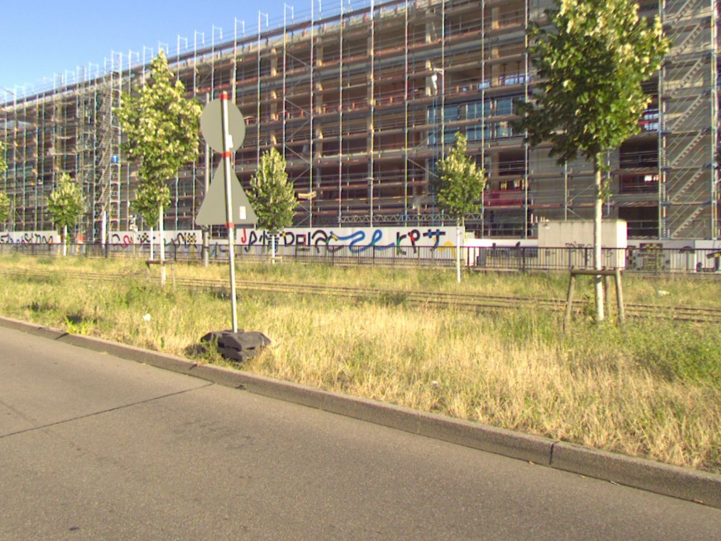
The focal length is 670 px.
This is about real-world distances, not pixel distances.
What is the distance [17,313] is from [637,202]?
125ft

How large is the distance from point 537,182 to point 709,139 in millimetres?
10292

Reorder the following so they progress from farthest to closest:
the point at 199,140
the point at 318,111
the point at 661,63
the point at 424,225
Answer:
1. the point at 318,111
2. the point at 424,225
3. the point at 199,140
4. the point at 661,63

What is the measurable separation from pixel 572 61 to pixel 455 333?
3948mm

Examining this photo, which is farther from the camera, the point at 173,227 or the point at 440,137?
the point at 173,227

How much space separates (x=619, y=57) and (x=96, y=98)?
75300 millimetres

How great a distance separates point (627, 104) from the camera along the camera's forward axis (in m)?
9.53

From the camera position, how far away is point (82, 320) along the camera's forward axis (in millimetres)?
9820

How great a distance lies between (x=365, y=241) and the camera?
46319mm

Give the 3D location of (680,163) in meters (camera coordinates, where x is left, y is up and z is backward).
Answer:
(-19.15, 6.38, -41.87)

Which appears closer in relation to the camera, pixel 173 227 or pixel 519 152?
pixel 519 152

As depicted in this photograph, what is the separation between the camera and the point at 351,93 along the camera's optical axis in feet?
205

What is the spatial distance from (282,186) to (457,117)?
2097 cm

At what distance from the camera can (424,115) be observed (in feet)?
179

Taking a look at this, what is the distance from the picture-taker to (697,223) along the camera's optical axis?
41.5m

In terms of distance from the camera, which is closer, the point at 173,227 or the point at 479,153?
the point at 479,153

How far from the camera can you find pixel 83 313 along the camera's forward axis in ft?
35.2

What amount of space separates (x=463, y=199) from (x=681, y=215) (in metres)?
20.7

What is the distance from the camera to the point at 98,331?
29.6ft

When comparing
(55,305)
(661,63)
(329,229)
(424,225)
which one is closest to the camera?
(661,63)

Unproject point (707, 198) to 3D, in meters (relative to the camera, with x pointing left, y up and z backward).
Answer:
(-19.02, 3.95, -38.54)

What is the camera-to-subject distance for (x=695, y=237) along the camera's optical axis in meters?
37.6

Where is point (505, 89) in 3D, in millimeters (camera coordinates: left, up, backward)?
(-9943, 12241, -46689)
